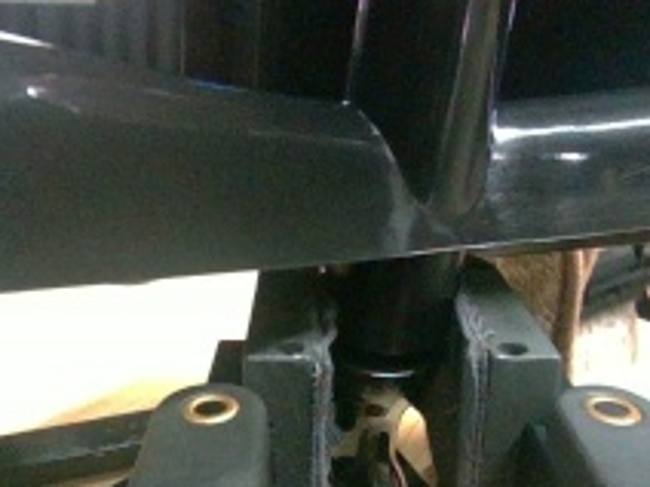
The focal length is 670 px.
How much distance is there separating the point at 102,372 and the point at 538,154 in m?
0.360

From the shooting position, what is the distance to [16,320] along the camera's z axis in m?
0.435

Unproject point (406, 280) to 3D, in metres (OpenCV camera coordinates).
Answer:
(0.011, 0.005, 0.089)

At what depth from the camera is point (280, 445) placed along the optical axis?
3.11 inches

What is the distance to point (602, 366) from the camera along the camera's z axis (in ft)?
0.928

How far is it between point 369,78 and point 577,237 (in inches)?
1.32

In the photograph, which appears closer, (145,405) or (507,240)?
(507,240)

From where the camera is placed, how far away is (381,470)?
3.76 inches

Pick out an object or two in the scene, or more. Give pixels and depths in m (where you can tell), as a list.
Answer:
- black post (424, 102): 0.079 m
- plate (41, 176)

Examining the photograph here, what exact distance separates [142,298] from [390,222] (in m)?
0.427

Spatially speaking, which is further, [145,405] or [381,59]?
[145,405]

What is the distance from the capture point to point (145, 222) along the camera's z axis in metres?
0.062

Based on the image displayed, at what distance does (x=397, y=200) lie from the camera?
0.264 feet

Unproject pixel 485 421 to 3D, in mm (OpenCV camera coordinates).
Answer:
(19, 21, 79)

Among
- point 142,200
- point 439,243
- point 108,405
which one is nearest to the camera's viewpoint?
point 142,200

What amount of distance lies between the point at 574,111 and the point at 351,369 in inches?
1.75

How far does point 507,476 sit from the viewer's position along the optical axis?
80mm

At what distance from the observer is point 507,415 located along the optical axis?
79 mm
